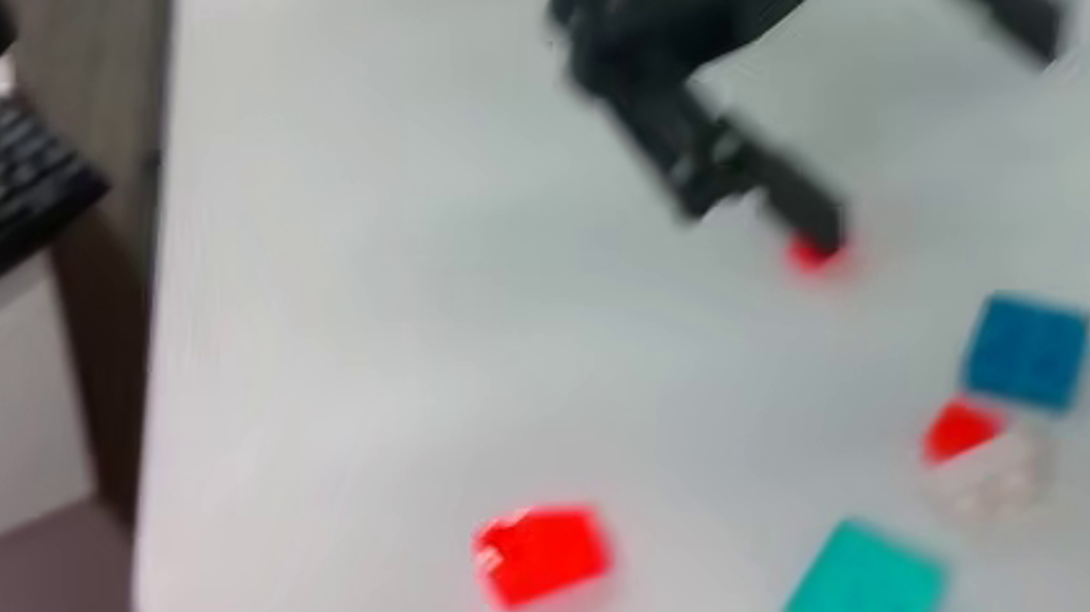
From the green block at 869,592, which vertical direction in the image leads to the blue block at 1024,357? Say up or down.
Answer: up
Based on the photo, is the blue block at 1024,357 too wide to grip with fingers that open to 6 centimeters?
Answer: Nope.
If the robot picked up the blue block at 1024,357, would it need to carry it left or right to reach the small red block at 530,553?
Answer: left
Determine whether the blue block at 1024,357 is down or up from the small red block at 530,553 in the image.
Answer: up
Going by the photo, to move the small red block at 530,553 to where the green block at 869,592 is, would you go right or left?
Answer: right
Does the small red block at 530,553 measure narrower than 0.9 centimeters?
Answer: Nope.
